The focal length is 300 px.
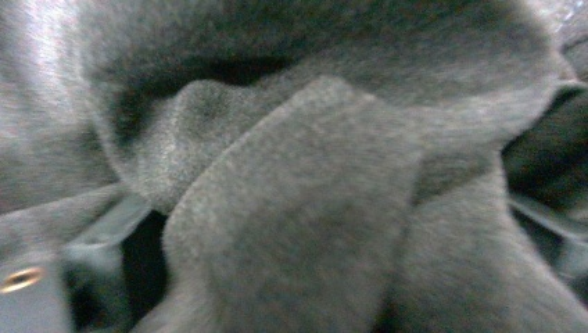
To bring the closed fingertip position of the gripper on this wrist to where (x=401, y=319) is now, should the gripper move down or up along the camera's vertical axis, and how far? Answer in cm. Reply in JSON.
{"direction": "down", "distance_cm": 2.1}

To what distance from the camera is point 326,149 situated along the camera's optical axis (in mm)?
61

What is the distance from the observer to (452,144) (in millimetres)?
62

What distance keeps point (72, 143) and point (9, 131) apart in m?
0.02

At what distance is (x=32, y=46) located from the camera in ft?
0.31

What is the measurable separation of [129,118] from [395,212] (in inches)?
2.89

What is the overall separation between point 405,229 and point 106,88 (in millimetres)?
83

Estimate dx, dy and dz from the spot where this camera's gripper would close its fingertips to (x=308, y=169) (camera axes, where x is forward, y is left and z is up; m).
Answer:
(-0.053, 0.007, 0.007)

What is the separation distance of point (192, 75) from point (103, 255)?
0.05 metres

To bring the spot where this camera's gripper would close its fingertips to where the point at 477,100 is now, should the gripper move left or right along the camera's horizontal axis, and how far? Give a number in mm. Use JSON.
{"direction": "right", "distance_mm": 30}

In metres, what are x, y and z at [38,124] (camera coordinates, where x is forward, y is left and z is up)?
(0.098, 0.084, 0.014)

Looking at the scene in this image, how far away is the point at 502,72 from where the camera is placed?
0.213 ft

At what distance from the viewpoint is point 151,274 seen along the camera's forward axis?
71 mm

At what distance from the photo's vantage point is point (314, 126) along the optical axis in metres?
0.06

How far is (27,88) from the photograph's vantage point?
3.84 inches

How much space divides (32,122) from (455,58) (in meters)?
0.13

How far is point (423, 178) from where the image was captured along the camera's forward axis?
62mm

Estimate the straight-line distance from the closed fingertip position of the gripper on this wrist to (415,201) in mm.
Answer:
53

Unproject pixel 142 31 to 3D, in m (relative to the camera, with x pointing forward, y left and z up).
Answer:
(0.073, 0.037, 0.033)

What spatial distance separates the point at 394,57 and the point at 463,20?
0.01m

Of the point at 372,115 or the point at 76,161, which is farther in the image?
the point at 76,161

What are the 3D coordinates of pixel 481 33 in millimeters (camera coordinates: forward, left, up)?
(63, -40, 28)

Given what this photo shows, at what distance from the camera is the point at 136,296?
66 millimetres

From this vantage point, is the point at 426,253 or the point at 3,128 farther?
the point at 3,128
